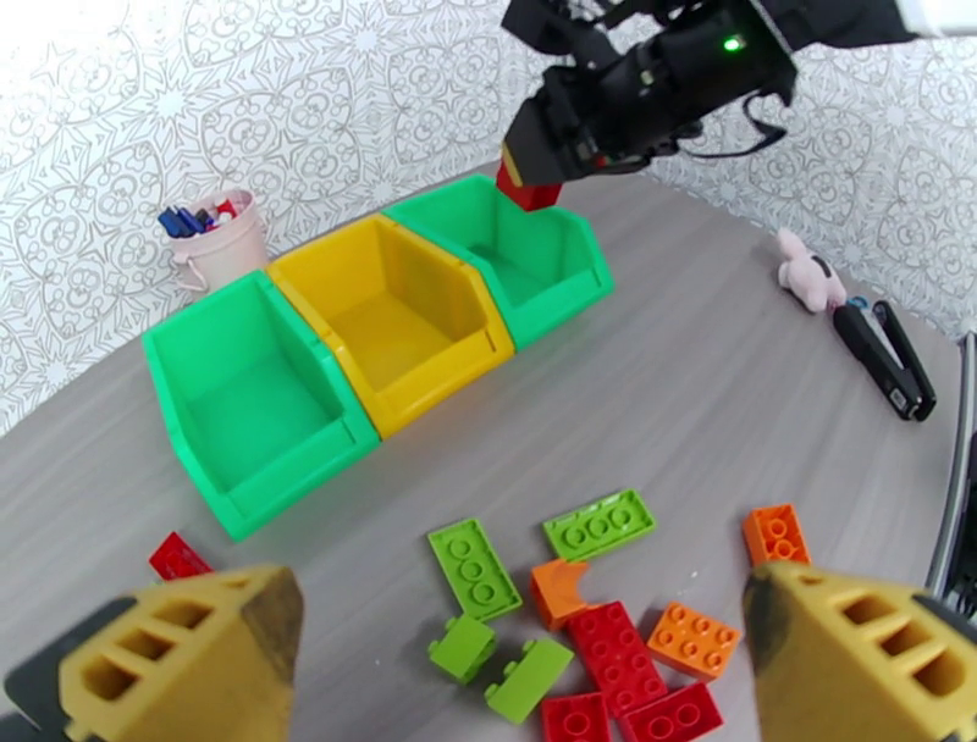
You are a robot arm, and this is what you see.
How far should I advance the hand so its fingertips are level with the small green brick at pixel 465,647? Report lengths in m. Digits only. 0.074
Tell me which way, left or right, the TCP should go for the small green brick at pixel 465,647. left
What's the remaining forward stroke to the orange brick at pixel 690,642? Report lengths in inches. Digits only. 2.9
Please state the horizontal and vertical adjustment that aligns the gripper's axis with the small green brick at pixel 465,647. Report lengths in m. 0.025 left and 0.149 down
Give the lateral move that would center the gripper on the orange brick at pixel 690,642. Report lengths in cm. 9.4 right
